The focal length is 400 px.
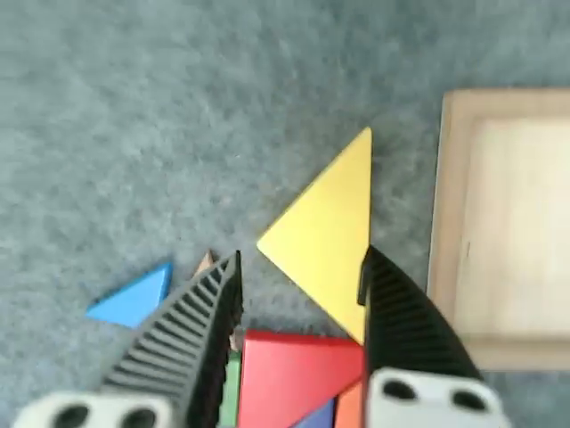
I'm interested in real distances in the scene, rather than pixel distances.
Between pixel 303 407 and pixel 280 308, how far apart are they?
52 mm

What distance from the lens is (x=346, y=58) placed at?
0.171 m

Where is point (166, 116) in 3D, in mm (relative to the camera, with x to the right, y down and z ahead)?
(-51, -43, 177)

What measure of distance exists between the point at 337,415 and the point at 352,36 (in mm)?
176

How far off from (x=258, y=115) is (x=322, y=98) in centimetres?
2.9

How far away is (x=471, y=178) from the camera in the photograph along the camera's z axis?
18.0 cm

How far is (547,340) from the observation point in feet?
0.635

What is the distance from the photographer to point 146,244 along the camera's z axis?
0.187 metres

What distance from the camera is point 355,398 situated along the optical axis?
19.6 cm

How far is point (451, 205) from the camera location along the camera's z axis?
0.177 m

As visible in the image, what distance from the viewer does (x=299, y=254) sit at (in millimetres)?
184

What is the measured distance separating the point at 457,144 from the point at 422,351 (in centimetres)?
11.2

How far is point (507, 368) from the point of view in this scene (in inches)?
7.56

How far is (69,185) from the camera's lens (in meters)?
0.183

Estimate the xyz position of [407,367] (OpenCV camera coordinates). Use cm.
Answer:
(2.5, 3.1, 8.2)

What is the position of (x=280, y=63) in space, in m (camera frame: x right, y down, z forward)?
(-0.002, -0.065, 0.172)

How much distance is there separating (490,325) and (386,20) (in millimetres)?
147

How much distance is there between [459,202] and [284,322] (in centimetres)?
9.7
